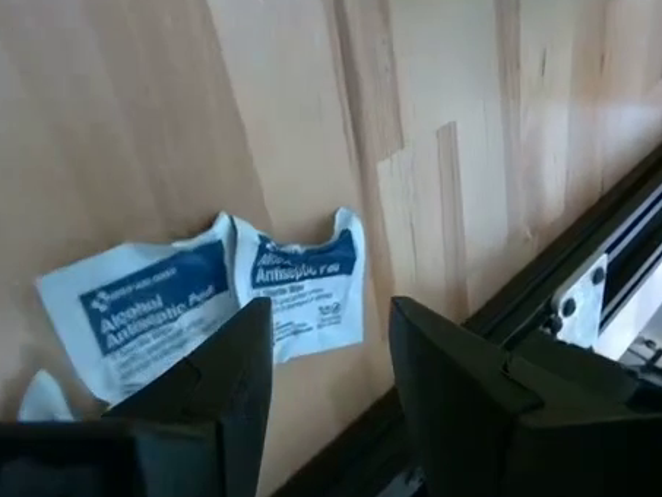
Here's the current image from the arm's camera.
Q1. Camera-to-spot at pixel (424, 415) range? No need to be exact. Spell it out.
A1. eighty-eight millimetres

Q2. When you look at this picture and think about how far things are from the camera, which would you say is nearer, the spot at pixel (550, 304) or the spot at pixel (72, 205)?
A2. the spot at pixel (72, 205)

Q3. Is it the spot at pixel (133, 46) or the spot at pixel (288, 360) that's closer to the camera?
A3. the spot at pixel (133, 46)

